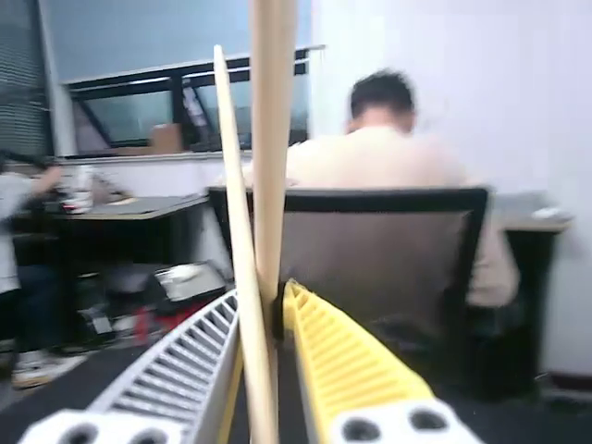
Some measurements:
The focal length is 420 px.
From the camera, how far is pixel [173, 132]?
About 286 cm
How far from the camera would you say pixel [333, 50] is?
About 235 cm
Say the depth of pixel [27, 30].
About 279 cm
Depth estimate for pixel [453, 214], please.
About 61 cm
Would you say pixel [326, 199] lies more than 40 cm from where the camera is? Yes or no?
Yes
